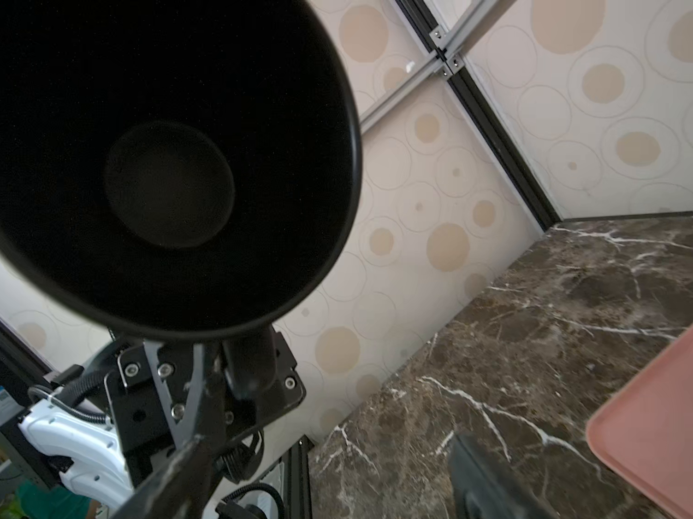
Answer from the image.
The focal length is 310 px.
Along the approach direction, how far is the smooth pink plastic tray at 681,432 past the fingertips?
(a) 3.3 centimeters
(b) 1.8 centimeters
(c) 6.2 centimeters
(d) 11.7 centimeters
d
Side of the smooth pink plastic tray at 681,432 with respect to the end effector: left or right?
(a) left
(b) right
b
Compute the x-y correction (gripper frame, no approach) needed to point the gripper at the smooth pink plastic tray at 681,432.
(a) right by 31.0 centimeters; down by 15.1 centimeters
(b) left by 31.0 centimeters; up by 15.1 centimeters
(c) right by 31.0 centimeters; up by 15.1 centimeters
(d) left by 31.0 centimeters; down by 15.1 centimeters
a
